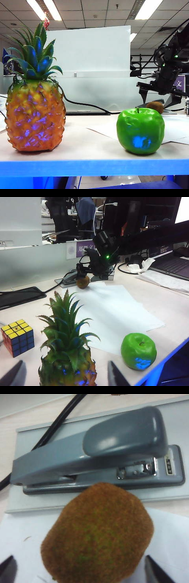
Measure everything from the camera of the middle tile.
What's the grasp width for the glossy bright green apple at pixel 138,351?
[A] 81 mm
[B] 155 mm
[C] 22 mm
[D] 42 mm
A
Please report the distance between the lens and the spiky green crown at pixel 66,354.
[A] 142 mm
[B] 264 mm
B
